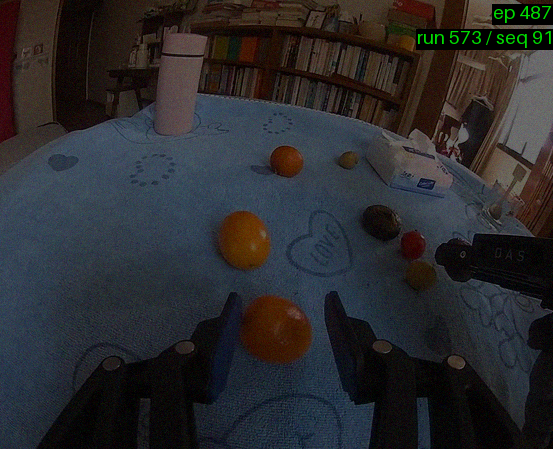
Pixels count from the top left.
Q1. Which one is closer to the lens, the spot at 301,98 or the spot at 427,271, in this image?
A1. spot at 427,271

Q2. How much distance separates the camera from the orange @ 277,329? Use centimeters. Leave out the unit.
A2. 10.9

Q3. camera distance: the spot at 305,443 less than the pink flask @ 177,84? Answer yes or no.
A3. Yes.

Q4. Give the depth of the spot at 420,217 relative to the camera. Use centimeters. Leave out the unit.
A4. 28.4

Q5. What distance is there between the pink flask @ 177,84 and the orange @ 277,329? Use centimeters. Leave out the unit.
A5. 34.5

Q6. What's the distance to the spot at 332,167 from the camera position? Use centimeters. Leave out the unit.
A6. 33.8

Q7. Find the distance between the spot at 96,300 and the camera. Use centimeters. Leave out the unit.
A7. 12.4

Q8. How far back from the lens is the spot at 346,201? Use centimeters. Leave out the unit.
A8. 27.3

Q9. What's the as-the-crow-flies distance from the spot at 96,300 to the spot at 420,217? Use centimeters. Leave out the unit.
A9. 33.8

